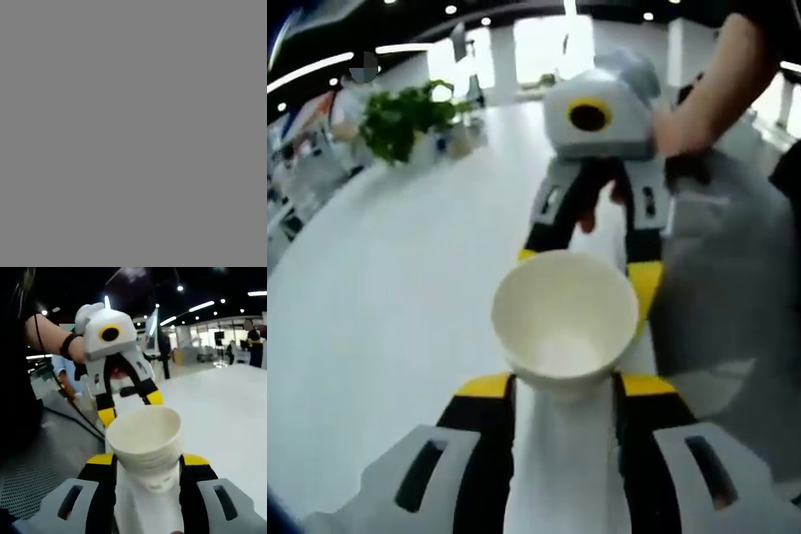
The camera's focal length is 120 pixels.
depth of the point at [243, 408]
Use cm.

22.8 centimeters

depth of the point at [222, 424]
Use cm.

21.5 centimeters

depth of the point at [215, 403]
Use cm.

30.3 centimeters

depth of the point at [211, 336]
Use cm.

378.0 centimeters

